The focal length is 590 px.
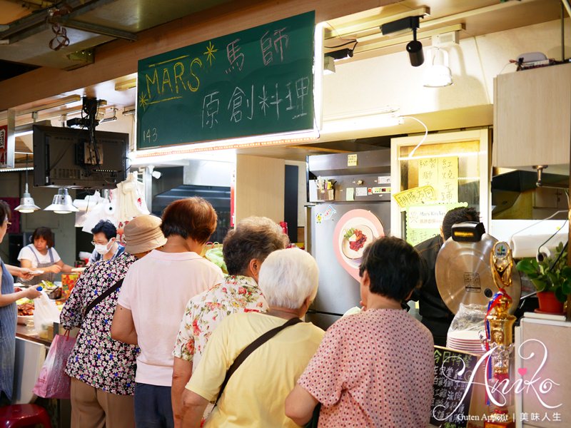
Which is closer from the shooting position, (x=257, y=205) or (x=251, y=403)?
(x=251, y=403)

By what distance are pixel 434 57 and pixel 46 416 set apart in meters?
3.62

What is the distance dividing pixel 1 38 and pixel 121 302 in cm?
196

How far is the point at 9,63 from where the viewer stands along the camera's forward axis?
598 cm

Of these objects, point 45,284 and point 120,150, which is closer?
point 120,150

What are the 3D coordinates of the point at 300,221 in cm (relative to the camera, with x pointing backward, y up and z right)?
(-891, -11, 22)

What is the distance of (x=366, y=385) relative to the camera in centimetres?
185

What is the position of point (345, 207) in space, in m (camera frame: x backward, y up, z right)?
(-5.59, 0.06, 0.57)

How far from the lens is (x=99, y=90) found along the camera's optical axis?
4273mm

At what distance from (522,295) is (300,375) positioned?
5.64 ft

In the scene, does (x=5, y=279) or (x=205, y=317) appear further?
(x=5, y=279)

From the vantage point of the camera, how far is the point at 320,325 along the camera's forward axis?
5.85 meters

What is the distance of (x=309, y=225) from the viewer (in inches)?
234

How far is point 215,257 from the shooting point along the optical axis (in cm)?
405

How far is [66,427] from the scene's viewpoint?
4398 mm

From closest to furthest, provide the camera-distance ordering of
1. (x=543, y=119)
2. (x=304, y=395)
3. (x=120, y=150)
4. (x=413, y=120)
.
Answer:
(x=304, y=395) → (x=543, y=119) → (x=413, y=120) → (x=120, y=150)

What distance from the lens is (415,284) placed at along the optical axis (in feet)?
6.59

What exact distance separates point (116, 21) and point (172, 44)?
1.09 ft

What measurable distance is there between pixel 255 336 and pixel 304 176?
22.7ft

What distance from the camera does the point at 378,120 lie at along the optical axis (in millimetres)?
4266

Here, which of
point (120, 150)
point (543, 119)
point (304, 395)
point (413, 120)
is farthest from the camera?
point (120, 150)

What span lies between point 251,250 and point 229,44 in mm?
1206

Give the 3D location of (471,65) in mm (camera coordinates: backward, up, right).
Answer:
(-3711, 938, 1171)
